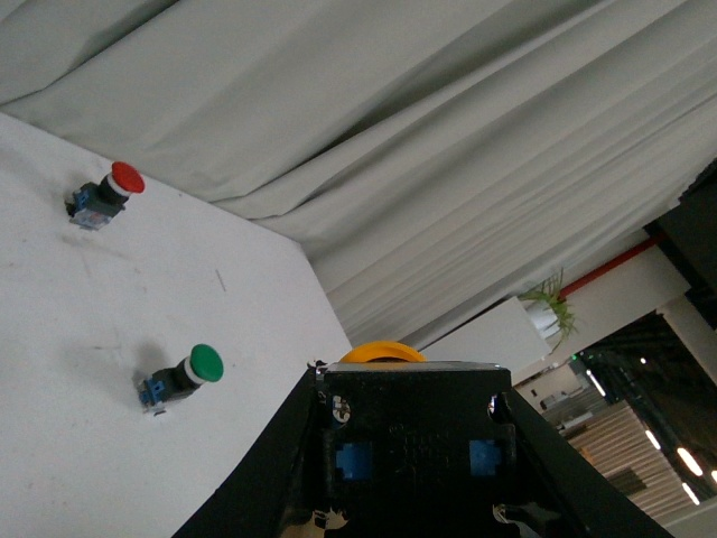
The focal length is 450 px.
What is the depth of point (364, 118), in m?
0.722
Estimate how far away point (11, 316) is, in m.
0.348
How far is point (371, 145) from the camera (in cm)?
74.0
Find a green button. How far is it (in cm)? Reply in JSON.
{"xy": [205, 361], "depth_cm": 40.7}
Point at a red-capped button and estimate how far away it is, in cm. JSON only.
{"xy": [128, 178], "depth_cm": 45.7}
